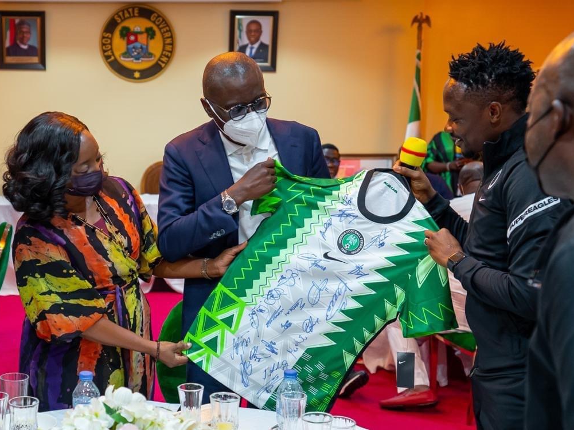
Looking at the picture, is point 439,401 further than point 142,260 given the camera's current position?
Yes

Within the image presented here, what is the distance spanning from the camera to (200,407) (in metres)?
1.65

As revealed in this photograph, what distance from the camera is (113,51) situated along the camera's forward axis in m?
7.48

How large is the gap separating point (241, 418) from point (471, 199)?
2.41 metres

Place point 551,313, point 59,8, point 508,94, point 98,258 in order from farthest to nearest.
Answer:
point 59,8
point 98,258
point 508,94
point 551,313

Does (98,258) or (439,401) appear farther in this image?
(439,401)

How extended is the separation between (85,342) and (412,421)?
2152 mm

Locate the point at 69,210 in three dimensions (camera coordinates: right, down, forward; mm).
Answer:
(-699, -13, 2197)

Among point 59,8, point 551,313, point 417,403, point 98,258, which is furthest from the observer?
point 59,8

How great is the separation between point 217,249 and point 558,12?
19.1 feet

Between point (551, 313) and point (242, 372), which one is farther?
point (242, 372)

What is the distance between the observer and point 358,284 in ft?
7.25

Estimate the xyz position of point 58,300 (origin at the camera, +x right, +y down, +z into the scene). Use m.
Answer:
(-0.71, 0.26, 2.12)

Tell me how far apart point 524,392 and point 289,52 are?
619 centimetres

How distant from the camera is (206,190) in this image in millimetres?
2295

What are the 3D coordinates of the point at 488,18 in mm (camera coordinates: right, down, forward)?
(2108, -2066, 7173)

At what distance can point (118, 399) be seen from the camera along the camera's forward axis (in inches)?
53.4

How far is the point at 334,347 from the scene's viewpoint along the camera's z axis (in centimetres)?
222

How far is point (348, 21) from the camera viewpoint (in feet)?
24.4

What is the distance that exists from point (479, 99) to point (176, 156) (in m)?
1.01

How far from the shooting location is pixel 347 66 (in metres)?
7.52

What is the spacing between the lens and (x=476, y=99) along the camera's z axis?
1881 mm

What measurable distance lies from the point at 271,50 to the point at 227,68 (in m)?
5.36
